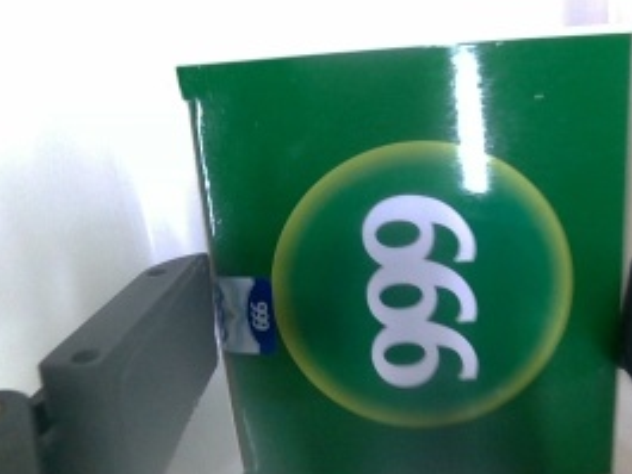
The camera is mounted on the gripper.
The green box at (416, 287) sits 8 cm from the camera.
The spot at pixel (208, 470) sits 21 cm from the camera.
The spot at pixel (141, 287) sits 9 cm from the camera.
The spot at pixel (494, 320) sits 9 cm from the camera.
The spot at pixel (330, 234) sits 8 cm from the camera.
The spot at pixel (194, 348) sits 9 cm from the camera.
